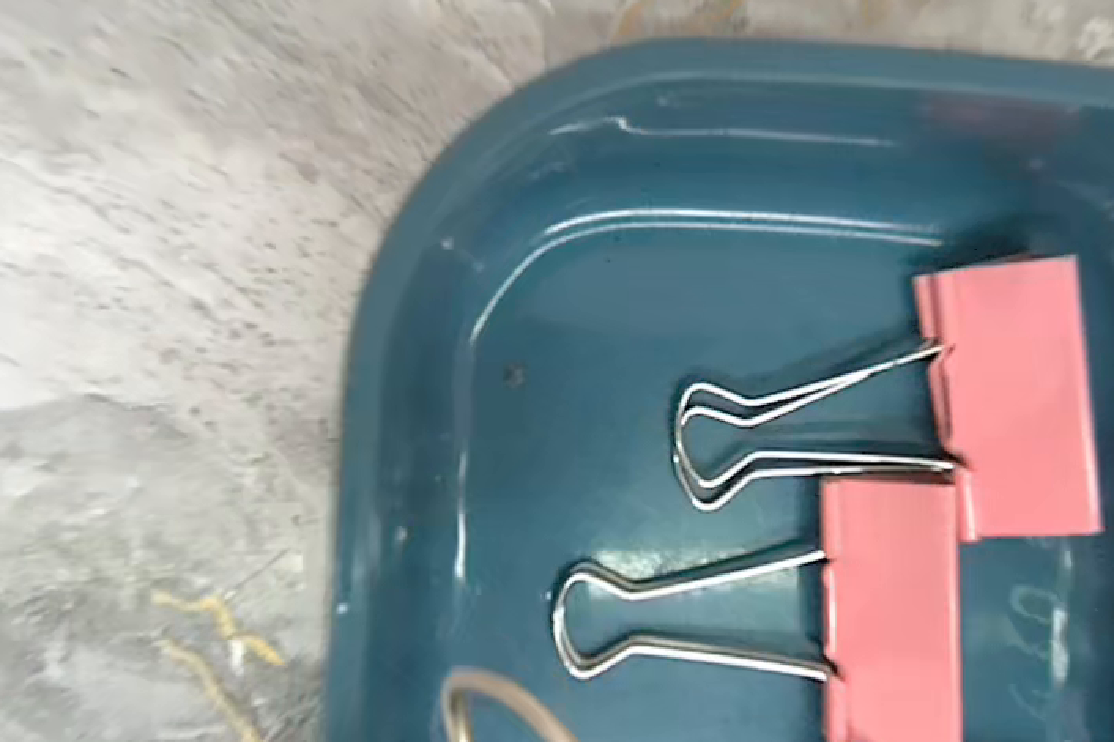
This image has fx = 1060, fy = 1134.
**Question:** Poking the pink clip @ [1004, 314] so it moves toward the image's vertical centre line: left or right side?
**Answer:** right

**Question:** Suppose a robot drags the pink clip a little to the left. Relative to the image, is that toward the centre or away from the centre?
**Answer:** toward the centre

